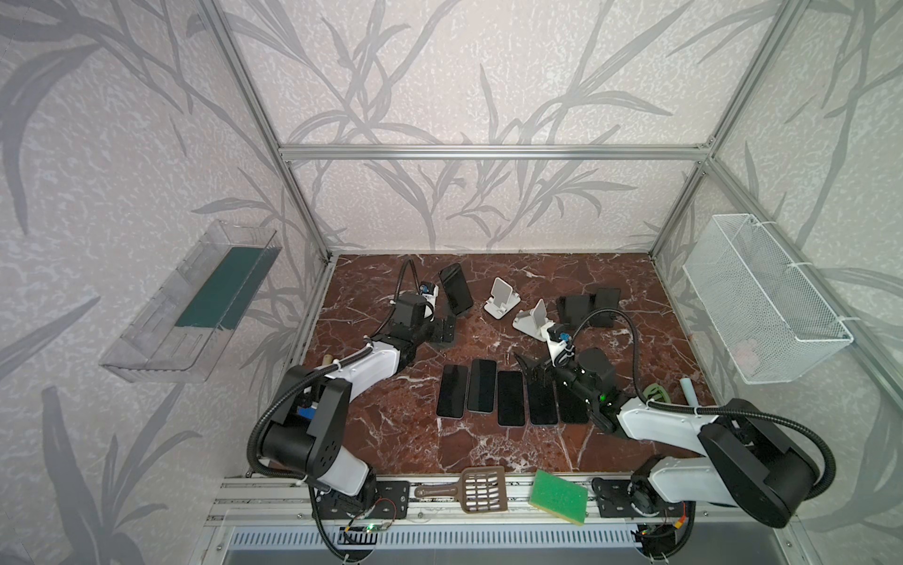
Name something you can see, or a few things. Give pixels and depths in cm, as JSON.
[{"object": "black phone", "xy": [452, 377], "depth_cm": 94.5}, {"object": "black phone right white stand", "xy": [571, 402], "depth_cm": 74.0}, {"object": "black phone stand", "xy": [573, 310], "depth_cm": 100.5}, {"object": "black phone on white stand", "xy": [483, 370], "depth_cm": 96.4}, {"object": "green plastic hook toy", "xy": [654, 392], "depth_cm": 91.2}, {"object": "black stand", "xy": [605, 300], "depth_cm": 101.3}]
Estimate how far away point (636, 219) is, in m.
1.194
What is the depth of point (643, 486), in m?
0.664
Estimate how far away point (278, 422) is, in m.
0.464
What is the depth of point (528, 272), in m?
1.194
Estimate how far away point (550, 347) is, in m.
0.754
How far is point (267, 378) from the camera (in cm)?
95.1
